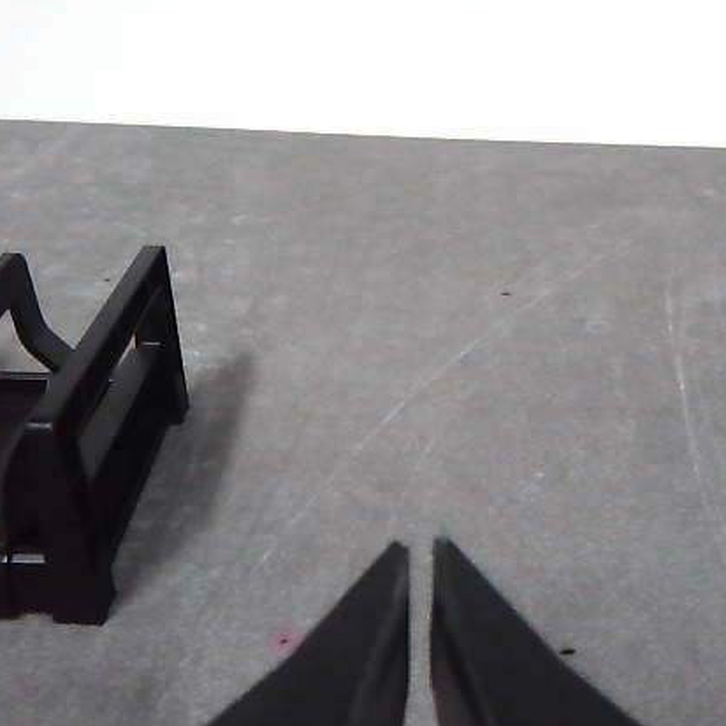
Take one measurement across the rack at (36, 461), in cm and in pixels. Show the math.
True size ≈ 13.3 cm
Edge pixels: (15, 254), (15, 616)
Size in the image = 616 - 254 = 362 px
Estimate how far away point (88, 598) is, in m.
0.249
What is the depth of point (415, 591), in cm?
27.0
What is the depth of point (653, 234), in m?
0.539
